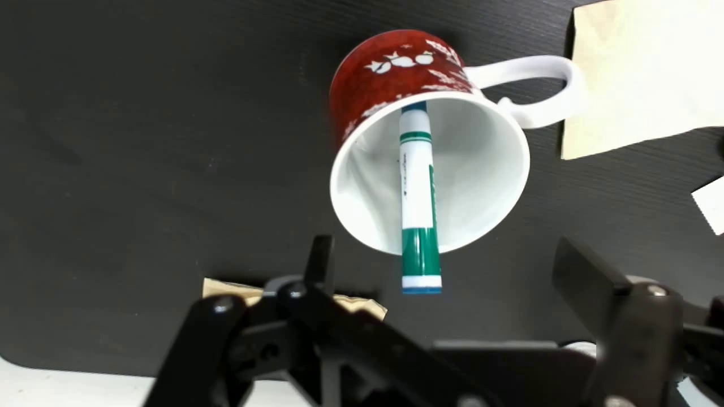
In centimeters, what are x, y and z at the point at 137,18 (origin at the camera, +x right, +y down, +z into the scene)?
(-12.4, -10.2, 22.7)

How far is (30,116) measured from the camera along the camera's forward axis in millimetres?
255

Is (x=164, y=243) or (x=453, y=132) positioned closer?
(x=453, y=132)

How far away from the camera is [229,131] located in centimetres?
27.3

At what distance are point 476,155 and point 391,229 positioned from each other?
2.56 inches

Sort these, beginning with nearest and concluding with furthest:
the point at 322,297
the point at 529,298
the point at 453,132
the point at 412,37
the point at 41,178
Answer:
the point at 322,297 → the point at 412,37 → the point at 453,132 → the point at 41,178 → the point at 529,298

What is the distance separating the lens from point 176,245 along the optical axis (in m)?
0.33

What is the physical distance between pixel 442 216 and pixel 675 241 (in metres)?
0.28

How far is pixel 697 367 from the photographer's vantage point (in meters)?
0.11

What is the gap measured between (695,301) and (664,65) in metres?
0.31

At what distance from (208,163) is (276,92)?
0.235 ft

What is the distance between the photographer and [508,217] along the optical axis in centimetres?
34.4

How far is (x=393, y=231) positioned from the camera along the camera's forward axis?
9.09 inches

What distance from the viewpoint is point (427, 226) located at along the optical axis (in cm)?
20.7

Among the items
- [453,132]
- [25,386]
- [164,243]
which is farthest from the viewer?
[25,386]

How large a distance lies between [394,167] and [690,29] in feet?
0.67

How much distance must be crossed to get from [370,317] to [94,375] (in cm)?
45.6

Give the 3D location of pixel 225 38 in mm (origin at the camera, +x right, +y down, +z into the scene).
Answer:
(-80, -96, 238)

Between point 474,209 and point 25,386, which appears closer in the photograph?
point 474,209

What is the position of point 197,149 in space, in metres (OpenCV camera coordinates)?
(-0.112, -0.038, 0.279)

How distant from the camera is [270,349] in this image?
11.4cm

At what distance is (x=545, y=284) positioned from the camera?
405 mm

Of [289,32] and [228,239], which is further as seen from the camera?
[228,239]
